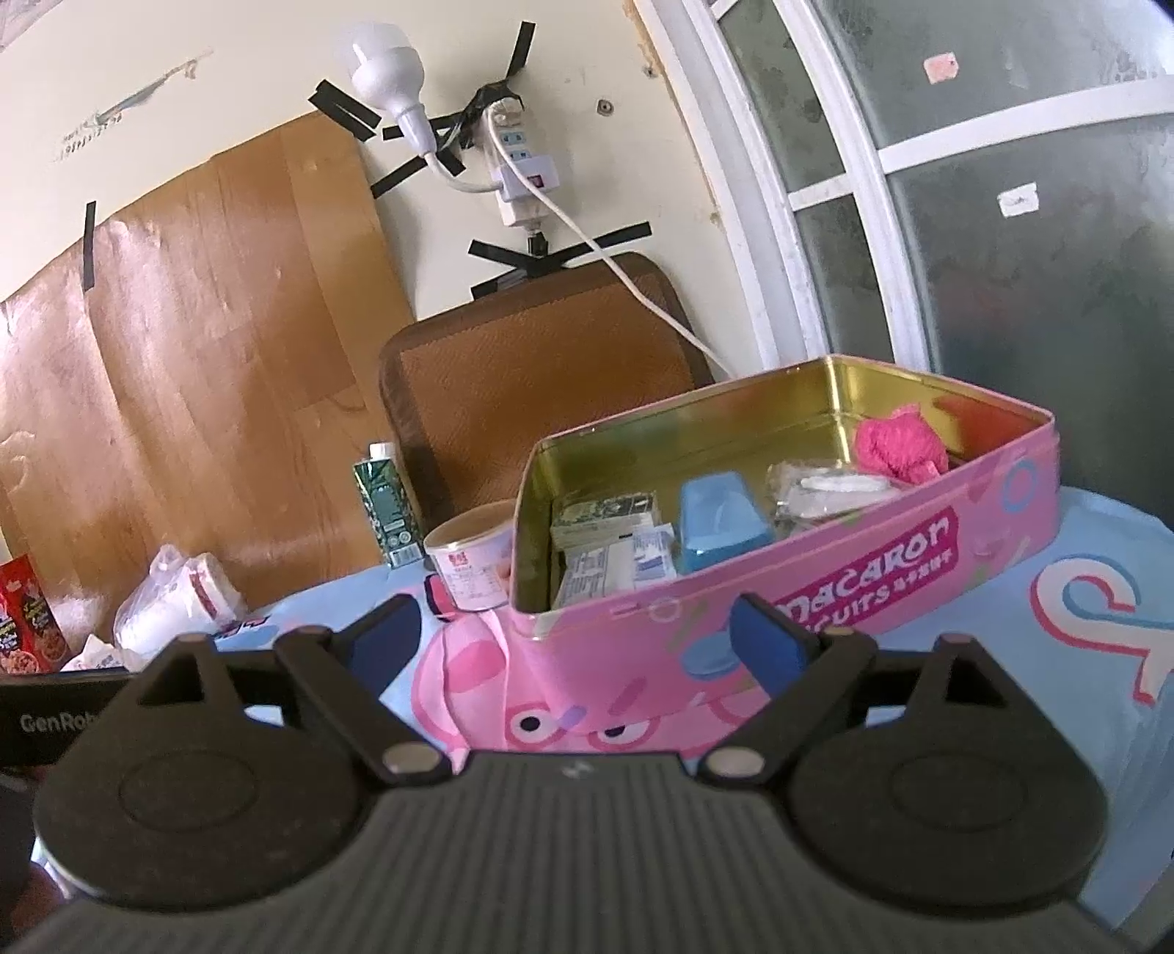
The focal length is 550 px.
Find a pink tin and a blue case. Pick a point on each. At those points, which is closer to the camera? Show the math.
Pink tin: at (771, 580), depth ~ 20.7 cm
Blue case: at (716, 522), depth ~ 29.5 cm
Compare the depths: 20.7 < 29.5
Closer: pink tin
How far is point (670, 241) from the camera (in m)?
0.644
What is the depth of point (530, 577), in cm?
29.0
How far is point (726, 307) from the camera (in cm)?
67.5
